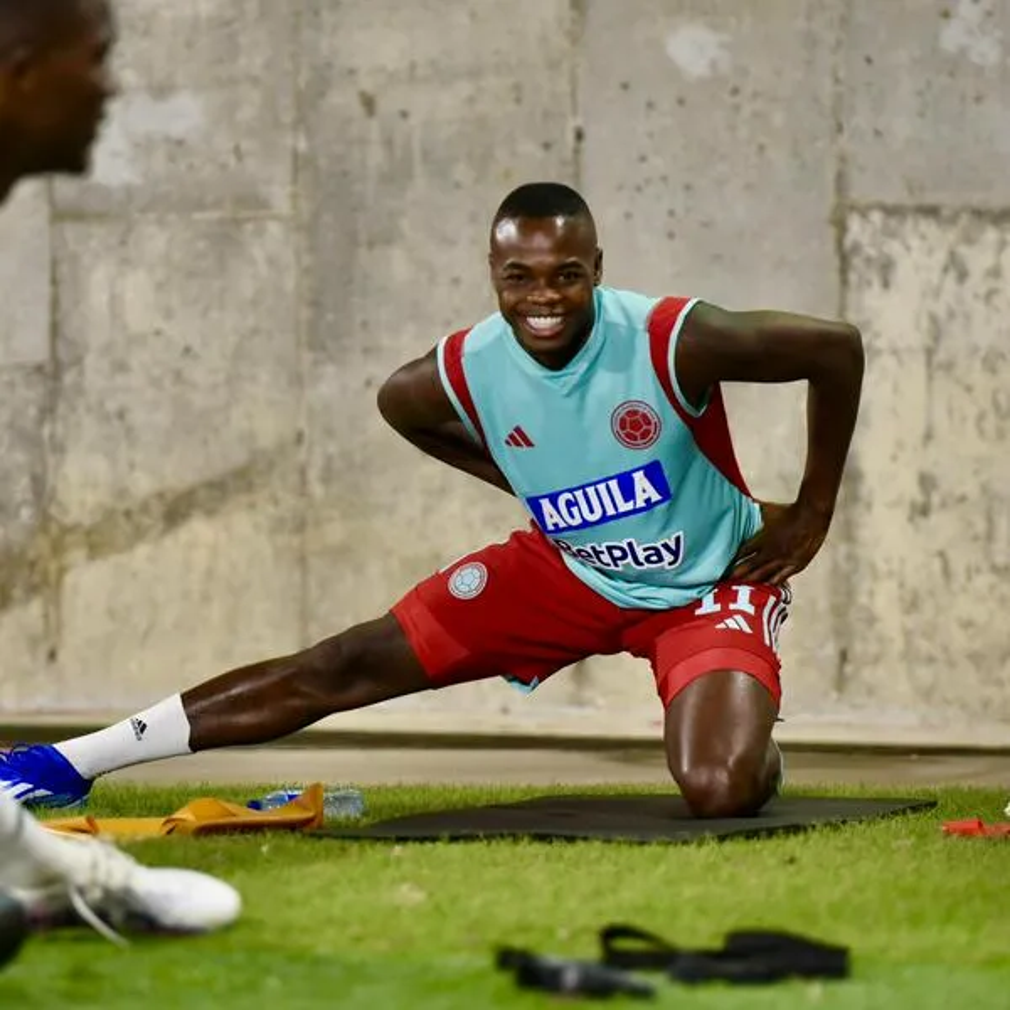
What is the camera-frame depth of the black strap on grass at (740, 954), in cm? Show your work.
Edge pixels: (600, 951), (851, 960)
Physical size parallel to the image plane ~ 31.8 cm
Apparent size = sqrt((851 - 600)**2 + (960 - 951)**2) = 251 px
Focal length ~ 4570 px
Depth = focal length * physical size / apparent size = 4570 * 31.8 / 251 = 579.0 cm
